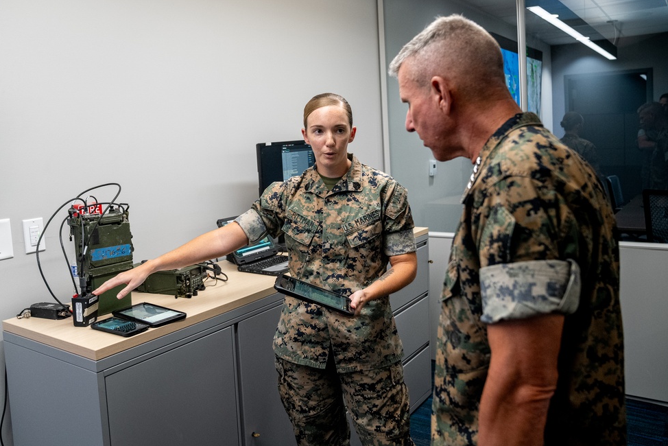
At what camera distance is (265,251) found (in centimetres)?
254

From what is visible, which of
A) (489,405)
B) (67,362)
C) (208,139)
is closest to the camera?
(489,405)

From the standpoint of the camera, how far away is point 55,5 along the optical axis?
1.97 meters

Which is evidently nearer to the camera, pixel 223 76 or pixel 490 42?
pixel 490 42

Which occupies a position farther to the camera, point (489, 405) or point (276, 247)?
point (276, 247)

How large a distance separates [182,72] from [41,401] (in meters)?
1.41

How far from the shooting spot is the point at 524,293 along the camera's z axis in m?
0.81

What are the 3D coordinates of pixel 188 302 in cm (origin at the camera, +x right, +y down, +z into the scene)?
(-49, 27, 193)

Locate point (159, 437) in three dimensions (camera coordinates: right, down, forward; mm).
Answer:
(-515, 632, 1680)

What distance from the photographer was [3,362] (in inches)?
73.5

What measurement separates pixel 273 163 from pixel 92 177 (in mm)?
844

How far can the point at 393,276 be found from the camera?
5.57 feet

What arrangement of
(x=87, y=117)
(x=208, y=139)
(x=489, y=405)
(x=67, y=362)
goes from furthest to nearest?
(x=208, y=139), (x=87, y=117), (x=67, y=362), (x=489, y=405)

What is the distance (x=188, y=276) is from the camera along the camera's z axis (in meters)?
2.00

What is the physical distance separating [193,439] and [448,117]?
1330 mm

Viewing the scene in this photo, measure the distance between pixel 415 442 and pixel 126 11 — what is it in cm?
220

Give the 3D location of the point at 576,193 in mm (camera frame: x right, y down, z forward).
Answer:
(367, -45, 866)

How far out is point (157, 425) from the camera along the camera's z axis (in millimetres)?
1673

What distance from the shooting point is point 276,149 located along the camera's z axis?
268 cm

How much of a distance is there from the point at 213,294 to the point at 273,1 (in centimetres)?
165

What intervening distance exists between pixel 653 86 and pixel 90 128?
2.65 metres

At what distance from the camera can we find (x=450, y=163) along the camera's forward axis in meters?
3.59
